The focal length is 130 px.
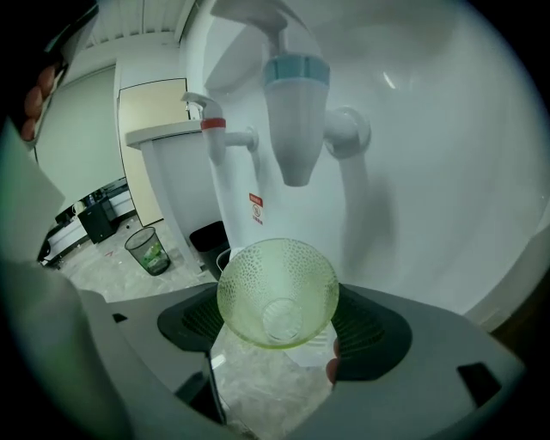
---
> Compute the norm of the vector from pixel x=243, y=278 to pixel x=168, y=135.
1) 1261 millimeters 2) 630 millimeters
2) 630 millimeters
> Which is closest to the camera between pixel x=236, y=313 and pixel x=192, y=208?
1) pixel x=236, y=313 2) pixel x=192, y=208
1) pixel x=236, y=313
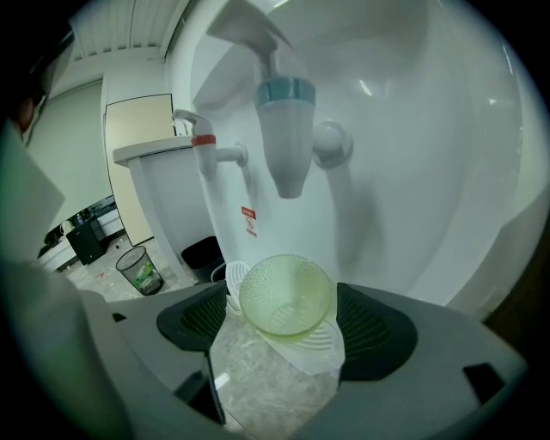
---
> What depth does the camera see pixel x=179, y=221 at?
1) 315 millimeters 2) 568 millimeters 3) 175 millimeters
2) 568 millimeters
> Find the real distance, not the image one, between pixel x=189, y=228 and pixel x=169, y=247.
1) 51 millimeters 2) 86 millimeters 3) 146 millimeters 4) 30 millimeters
3) 146 millimeters
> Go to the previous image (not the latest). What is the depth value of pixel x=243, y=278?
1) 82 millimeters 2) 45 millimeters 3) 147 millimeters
1) 82 millimeters
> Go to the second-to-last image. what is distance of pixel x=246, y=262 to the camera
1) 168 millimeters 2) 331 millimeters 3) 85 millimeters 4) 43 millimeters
3) 85 millimeters
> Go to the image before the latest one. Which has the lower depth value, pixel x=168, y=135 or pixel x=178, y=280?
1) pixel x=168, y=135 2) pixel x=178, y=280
1) pixel x=168, y=135
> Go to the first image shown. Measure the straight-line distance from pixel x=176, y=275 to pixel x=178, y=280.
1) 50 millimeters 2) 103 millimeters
1) 50 millimeters
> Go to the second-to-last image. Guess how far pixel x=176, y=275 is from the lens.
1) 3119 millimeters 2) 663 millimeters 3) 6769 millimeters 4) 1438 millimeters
2) 663 millimeters
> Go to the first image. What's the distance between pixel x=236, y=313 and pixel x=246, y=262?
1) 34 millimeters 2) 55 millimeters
1) 34 millimeters
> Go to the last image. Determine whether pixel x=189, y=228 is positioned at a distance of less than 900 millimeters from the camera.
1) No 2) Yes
2) Yes
